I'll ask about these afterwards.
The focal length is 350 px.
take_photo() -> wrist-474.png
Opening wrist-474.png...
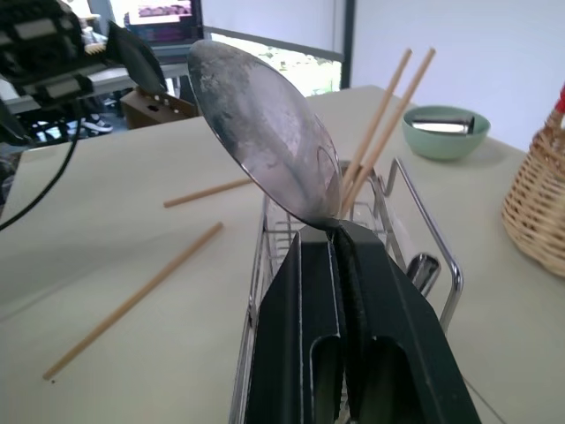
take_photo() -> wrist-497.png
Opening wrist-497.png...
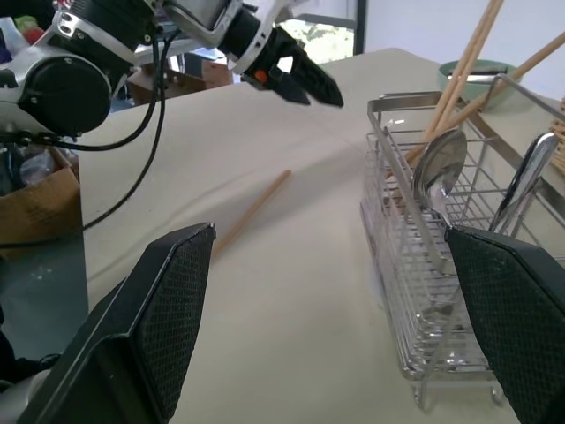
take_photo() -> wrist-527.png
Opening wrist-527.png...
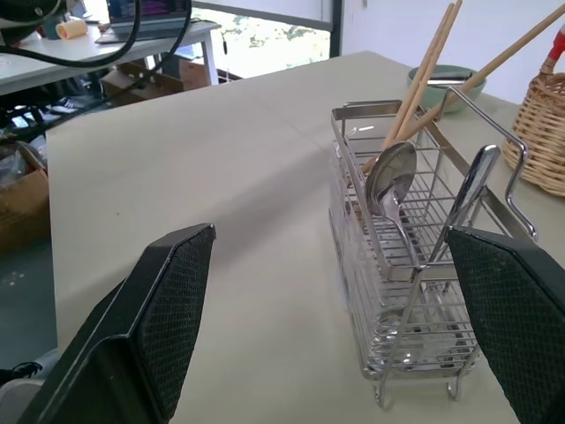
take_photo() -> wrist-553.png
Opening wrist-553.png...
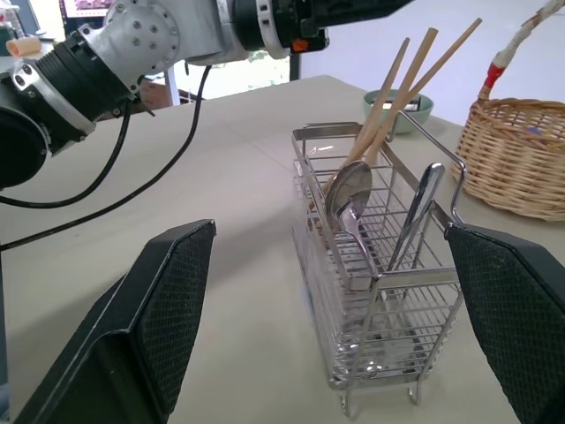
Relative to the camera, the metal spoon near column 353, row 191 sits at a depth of 23.6 centimetres.
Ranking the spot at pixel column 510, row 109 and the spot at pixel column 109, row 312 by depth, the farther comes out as the spot at pixel column 510, row 109.
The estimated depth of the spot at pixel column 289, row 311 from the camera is 34.0 centimetres.
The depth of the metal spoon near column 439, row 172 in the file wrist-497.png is 21.2 centimetres.
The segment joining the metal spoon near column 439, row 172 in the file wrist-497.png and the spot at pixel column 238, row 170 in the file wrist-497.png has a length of 32.7 centimetres.
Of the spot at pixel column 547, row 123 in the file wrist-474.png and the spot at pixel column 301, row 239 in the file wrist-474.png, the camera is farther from the spot at pixel column 547, row 123 in the file wrist-474.png.
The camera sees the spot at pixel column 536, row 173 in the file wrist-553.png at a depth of 41.0 centimetres.
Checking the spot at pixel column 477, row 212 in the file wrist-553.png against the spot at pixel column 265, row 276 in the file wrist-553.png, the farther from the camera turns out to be the spot at pixel column 477, row 212 in the file wrist-553.png.
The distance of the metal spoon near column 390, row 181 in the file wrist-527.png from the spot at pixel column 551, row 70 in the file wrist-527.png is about 39.5 centimetres.
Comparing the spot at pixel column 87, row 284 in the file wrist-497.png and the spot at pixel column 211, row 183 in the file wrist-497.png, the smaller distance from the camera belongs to the spot at pixel column 87, row 284 in the file wrist-497.png.
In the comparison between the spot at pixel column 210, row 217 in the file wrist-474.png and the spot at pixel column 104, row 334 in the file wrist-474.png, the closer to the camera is the spot at pixel column 104, row 334 in the file wrist-474.png.
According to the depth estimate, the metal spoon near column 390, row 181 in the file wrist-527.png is 22.1 centimetres from the camera.
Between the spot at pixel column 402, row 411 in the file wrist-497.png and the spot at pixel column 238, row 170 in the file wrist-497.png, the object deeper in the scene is the spot at pixel column 238, row 170 in the file wrist-497.png.
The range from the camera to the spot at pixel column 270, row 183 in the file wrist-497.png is 46.8 centimetres.
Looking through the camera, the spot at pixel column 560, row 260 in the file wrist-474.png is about 33.2 centimetres away.
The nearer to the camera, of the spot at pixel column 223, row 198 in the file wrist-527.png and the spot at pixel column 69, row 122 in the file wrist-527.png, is the spot at pixel column 223, row 198 in the file wrist-527.png.
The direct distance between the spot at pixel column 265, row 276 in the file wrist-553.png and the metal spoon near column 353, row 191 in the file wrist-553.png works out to 17.5 centimetres.
